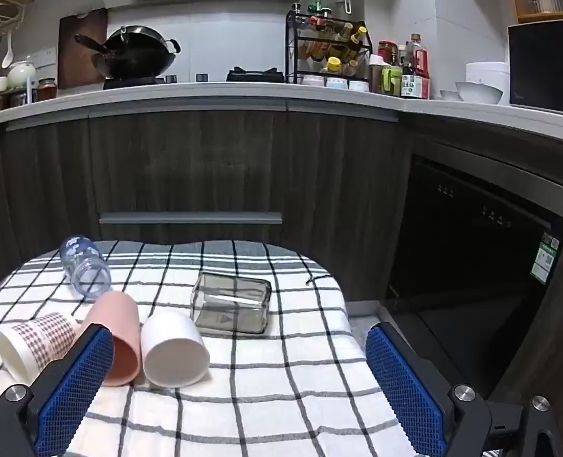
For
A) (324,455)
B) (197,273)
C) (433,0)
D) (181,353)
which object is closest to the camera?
(324,455)

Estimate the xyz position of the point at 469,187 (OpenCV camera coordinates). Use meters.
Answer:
(0.446, -0.096, 0.641)

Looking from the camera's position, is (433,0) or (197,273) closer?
(197,273)

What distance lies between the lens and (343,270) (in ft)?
3.46

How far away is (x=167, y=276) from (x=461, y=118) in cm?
72.1

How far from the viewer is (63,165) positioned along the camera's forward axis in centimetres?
78.9

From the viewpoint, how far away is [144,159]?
2.732 ft

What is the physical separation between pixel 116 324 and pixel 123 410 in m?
0.09

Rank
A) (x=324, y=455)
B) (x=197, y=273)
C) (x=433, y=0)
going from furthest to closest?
(x=433, y=0) > (x=197, y=273) > (x=324, y=455)

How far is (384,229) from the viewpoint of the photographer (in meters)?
1.01

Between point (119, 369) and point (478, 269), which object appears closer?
point (119, 369)

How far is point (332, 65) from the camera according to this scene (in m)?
1.11

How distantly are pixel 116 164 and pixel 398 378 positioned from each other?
3.059 ft

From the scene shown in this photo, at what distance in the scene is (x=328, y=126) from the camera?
0.88 metres

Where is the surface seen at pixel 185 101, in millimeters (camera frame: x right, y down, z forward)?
(-256, -354, 790)

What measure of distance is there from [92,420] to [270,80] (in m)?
1.03

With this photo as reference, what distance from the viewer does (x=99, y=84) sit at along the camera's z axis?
115.4 centimetres

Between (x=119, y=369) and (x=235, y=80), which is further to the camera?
(x=235, y=80)

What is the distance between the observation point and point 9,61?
36.06 inches

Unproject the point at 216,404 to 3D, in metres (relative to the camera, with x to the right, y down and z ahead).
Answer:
(-0.059, 0.170, 0.264)

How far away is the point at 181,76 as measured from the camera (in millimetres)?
1239

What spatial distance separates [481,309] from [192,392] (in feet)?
2.06

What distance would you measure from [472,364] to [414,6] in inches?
48.70
